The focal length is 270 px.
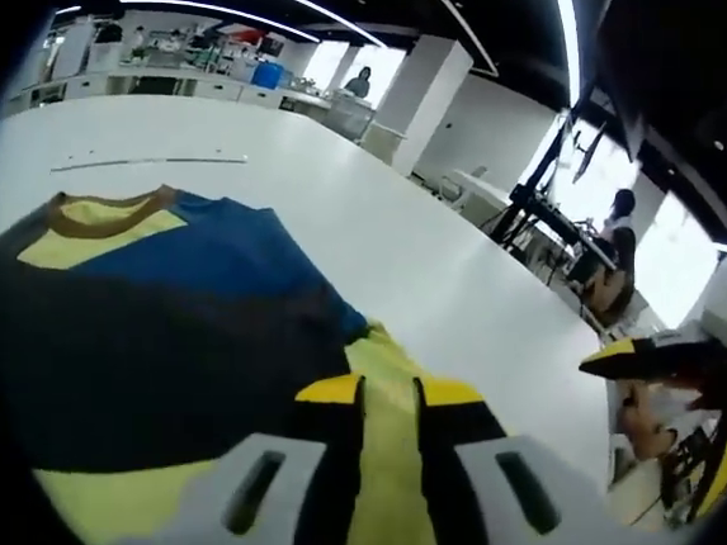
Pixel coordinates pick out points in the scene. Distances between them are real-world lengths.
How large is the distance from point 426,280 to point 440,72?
165.21 inches

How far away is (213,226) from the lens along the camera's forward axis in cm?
18.4

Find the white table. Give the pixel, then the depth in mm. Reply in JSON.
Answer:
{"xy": [388, 238], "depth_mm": 309}

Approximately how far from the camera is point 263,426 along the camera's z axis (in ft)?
0.321

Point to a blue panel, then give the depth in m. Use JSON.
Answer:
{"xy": [230, 260], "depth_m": 0.164}

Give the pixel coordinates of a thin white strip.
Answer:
(146, 160)

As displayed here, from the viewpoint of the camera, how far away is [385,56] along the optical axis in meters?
4.198

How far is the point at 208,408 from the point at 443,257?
0.307 m

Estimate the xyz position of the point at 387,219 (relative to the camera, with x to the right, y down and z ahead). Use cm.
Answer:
(3.2, -7.1, 35.5)

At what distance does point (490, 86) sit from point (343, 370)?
5.279 meters

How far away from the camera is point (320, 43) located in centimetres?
489.9

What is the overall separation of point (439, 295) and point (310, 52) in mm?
7472

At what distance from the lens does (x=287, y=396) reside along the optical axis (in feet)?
0.374

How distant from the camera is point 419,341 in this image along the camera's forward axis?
0.189 m

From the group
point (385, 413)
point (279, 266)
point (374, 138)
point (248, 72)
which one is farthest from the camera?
point (374, 138)

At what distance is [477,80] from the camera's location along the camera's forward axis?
3.628m

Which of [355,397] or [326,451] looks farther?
[355,397]

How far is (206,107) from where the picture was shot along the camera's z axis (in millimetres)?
515

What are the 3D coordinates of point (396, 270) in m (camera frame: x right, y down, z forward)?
(0.032, -0.002, 0.260)

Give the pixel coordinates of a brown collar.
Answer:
[107, 211]

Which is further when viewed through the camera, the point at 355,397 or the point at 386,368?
the point at 386,368
